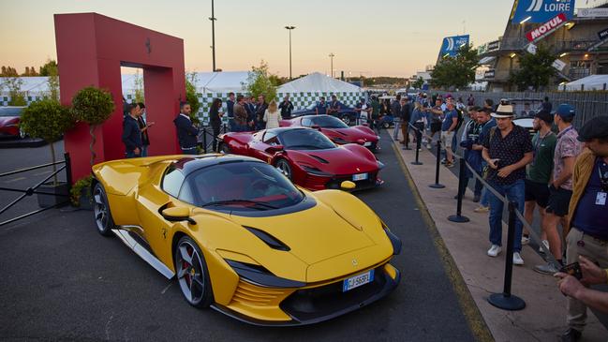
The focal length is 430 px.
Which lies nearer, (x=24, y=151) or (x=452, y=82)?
(x=24, y=151)

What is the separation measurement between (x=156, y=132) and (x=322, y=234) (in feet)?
28.8

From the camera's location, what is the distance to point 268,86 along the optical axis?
24.3 meters

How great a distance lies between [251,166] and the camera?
4762 millimetres

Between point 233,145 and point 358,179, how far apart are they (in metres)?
3.55

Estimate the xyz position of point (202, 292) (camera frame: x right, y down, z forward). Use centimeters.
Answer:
(-86, 104, 363)

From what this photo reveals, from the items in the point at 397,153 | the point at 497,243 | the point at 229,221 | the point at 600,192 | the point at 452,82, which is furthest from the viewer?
the point at 452,82

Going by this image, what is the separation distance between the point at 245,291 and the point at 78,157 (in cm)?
586

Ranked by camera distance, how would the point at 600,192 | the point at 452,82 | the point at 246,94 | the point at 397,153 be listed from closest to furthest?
the point at 600,192 → the point at 397,153 → the point at 246,94 → the point at 452,82

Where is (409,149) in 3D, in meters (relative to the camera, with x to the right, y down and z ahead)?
(3.55, -0.72, 14.34)

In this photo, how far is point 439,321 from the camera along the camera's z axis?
3574 millimetres

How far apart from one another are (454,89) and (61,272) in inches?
2478

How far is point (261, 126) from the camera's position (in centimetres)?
1653

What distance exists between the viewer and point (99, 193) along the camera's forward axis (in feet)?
19.6

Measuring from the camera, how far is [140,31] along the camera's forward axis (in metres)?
9.40

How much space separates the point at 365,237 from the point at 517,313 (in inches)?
56.7

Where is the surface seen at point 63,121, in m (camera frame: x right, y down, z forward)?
(-4.07, -0.84, 7.23)

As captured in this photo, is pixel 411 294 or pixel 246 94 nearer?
pixel 411 294

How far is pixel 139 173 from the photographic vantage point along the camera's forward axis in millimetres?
5477

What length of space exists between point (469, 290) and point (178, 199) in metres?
3.03

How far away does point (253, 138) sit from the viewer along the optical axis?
9.62m

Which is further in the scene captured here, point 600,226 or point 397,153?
point 397,153

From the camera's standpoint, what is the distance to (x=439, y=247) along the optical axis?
17.3 feet
